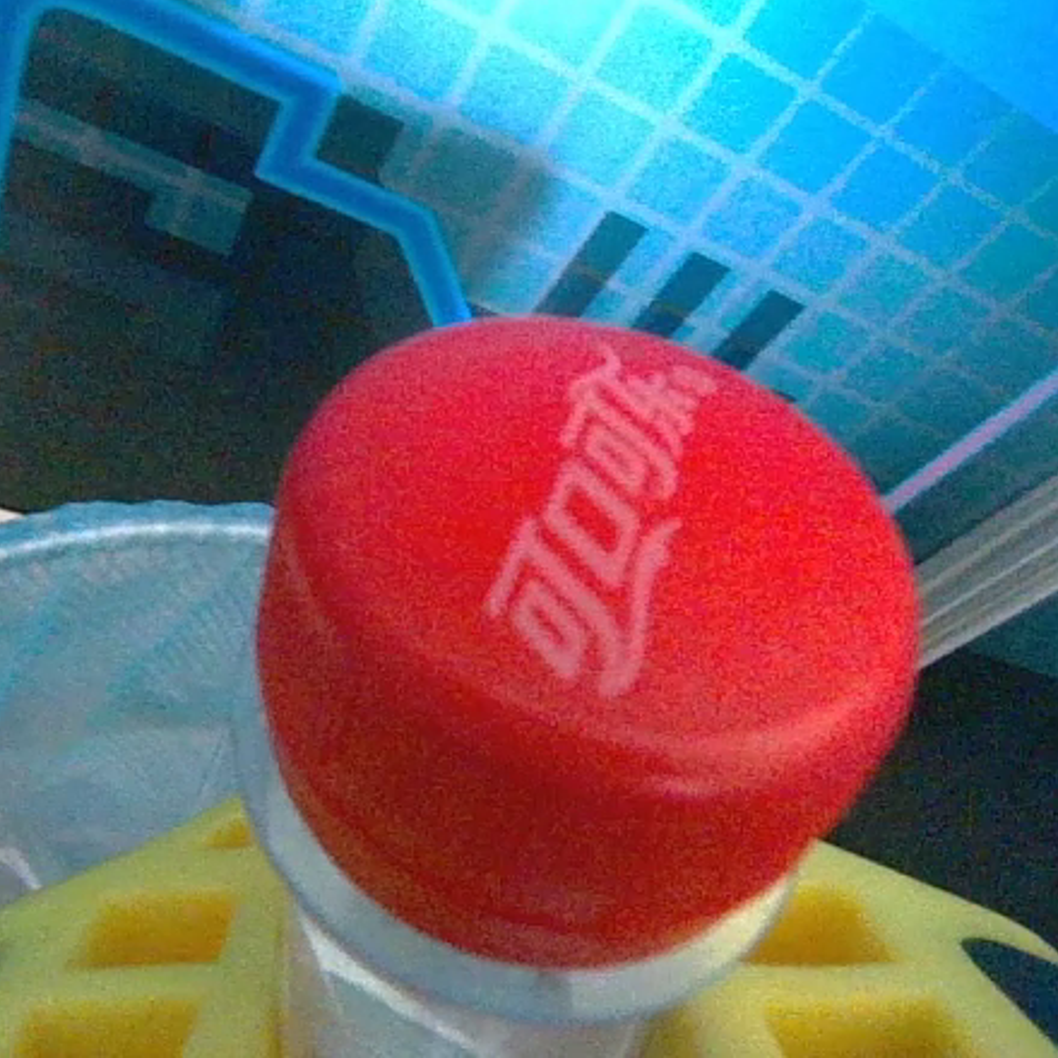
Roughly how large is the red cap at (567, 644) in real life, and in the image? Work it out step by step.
True size: about 3.2 cm
Edge pixels: (263, 593), (907, 703)
Size in the image = sqrt((907 - 263)^2 + (703 - 593)^2) = 653 px
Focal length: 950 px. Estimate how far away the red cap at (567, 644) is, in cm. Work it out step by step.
Distance = focal length * true size / size in the image = 950 * 3.2 / 653 = 4.7 cm
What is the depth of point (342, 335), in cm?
42.0
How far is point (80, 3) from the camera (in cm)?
30.9
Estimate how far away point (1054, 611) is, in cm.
51.3
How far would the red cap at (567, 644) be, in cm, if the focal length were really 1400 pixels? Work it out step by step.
Distance = focal length * true size / size in the image = 1400 * 3.2 / 653 = 6.9 cm
